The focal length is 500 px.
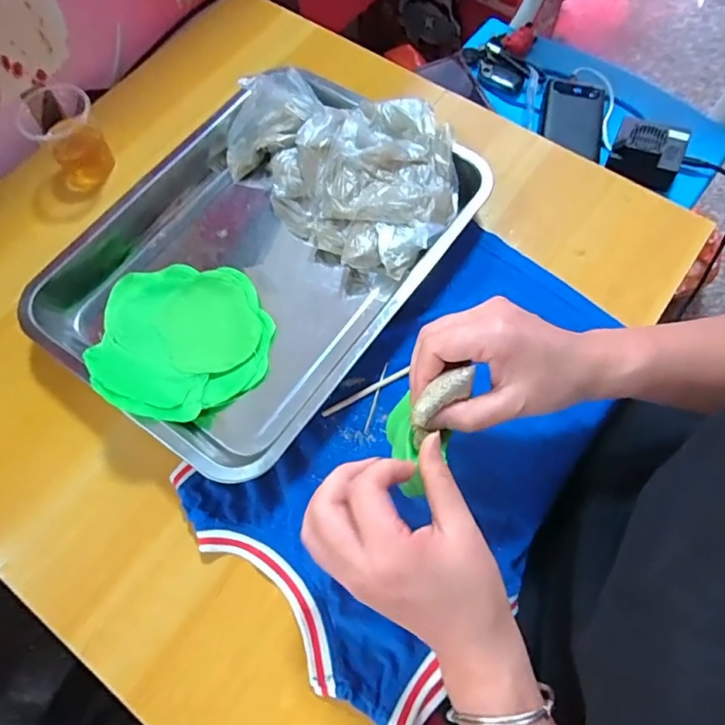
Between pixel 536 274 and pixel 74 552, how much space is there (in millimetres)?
442

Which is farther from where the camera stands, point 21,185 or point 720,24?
point 720,24

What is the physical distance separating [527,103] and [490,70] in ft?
0.231

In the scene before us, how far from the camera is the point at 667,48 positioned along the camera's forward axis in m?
1.567

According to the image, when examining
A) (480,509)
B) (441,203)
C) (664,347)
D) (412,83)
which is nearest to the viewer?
(664,347)

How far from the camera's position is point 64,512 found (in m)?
0.391

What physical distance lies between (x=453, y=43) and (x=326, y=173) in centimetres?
84.9

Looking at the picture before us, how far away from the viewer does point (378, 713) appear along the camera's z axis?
0.321 meters

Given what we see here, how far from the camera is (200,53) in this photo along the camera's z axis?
1.981ft

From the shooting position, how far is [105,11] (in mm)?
567

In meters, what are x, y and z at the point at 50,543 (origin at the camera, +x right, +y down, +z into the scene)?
(-0.236, 0.137, 0.381)

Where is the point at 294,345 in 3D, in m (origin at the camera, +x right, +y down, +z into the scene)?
(-0.058, -0.014, 0.426)

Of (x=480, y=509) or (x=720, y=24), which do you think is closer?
(x=480, y=509)

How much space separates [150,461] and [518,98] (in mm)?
649

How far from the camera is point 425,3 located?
3.672ft

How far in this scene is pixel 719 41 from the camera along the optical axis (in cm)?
164.8

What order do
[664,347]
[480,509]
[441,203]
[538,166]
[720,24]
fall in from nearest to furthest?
[664,347] < [480,509] < [441,203] < [538,166] < [720,24]

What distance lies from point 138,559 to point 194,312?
0.202 meters

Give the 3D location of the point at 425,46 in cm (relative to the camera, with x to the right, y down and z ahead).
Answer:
(14.5, -71.9, 114.3)

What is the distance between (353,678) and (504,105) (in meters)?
0.694

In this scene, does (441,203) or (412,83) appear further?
(412,83)

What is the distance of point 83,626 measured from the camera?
356 mm

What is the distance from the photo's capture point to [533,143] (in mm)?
516
